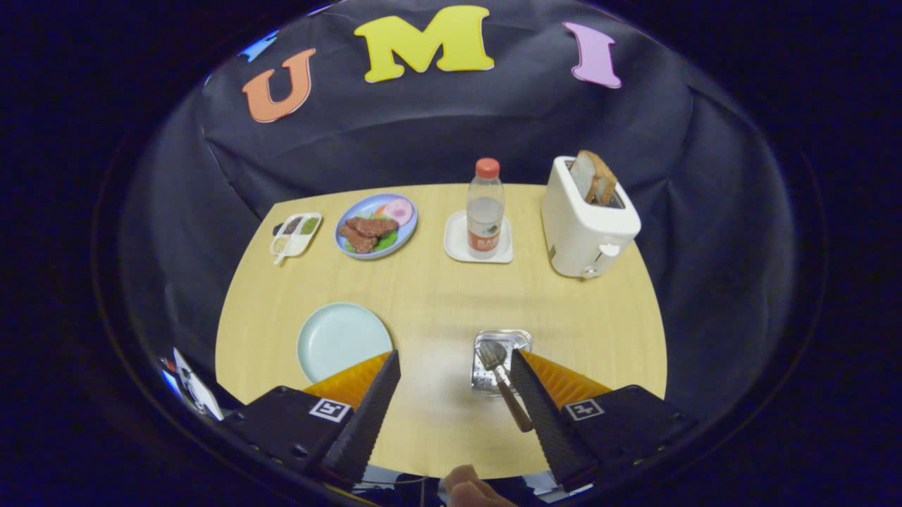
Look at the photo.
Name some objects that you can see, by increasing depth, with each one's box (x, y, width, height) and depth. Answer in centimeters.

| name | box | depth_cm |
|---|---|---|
| white toaster | [541, 156, 100, 123] | 29.4 |
| bread slice | [570, 150, 47, 56] | 29.5 |
| plastic bottle | [467, 158, 38, 101] | 30.2 |
| light blue plate | [297, 302, 96, 81] | 35.6 |
| brown meat | [338, 223, 40, 31] | 45.3 |
| brown meat | [346, 217, 54, 21] | 47.2 |
| white square plate | [444, 210, 70, 53] | 47.8 |
| blue plate | [335, 193, 83, 66] | 54.9 |

